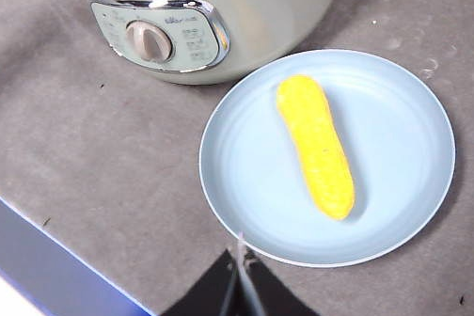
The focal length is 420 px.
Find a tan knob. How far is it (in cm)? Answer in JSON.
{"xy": [149, 39], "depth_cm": 34.8}
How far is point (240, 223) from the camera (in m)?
0.338
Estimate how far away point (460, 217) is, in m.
0.315
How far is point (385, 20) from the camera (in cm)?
41.8
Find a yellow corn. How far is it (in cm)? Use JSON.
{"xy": [303, 106], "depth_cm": 34.4}
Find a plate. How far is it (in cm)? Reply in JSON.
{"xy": [391, 121], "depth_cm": 35.8}
